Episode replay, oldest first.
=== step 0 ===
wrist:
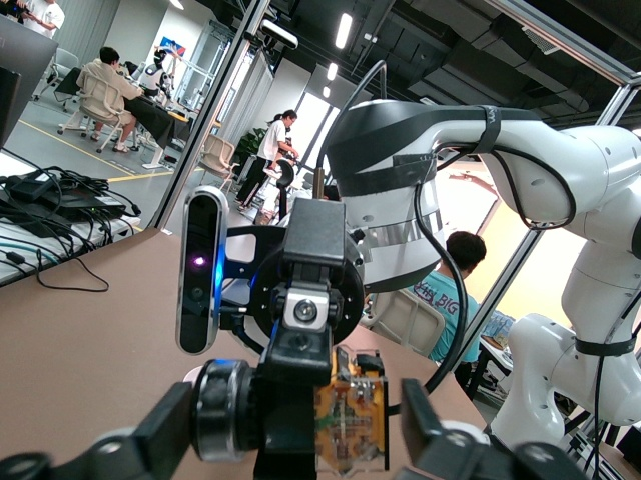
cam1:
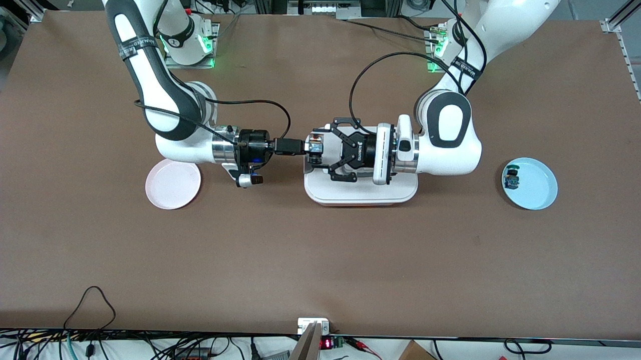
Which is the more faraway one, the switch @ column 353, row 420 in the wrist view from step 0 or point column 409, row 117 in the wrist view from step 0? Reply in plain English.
It's point column 409, row 117 in the wrist view from step 0.
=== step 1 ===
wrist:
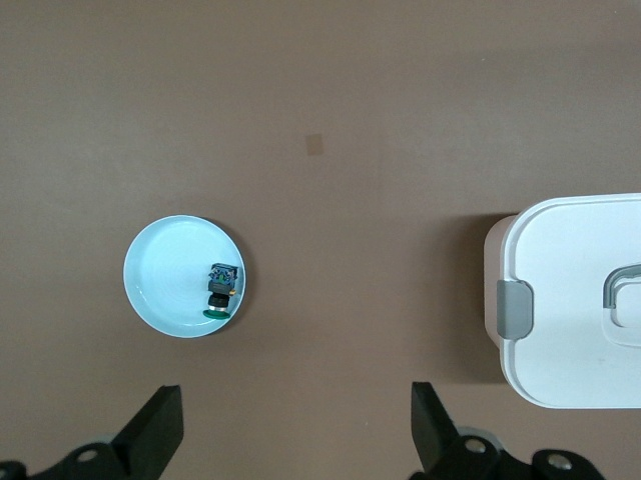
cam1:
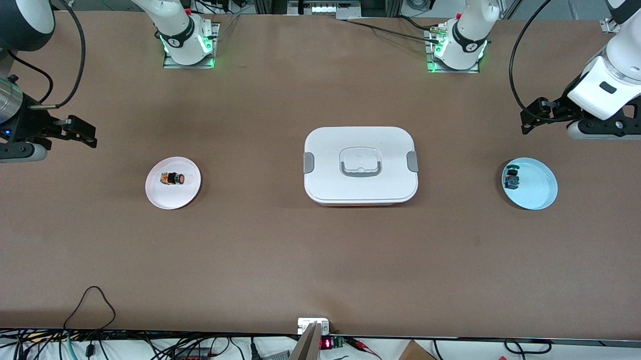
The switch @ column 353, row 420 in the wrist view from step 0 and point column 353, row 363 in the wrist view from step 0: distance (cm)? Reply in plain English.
Looks like 2.5 centimeters.
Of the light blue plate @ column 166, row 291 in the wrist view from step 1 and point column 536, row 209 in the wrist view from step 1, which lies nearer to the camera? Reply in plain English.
point column 536, row 209 in the wrist view from step 1
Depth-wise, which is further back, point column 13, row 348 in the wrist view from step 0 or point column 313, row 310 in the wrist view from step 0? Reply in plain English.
Point column 13, row 348 in the wrist view from step 0.
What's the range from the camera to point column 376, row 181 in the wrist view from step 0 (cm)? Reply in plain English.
The camera is 38.3 centimeters from point column 376, row 181 in the wrist view from step 0.
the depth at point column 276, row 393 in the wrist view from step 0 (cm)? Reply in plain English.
Roughly 15.0 centimeters from the viewpoint.
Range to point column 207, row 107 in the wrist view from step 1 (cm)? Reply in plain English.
56.6 centimeters.
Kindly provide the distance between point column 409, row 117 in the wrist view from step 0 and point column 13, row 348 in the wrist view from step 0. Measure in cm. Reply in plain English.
Best guess: 65.6 centimeters.
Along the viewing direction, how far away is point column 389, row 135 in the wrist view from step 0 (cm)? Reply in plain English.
It's roughly 37.7 centimeters from the lens.
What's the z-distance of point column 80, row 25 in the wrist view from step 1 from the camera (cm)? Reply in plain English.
I'd say 56.5 centimeters.
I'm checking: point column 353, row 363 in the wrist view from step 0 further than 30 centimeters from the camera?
no
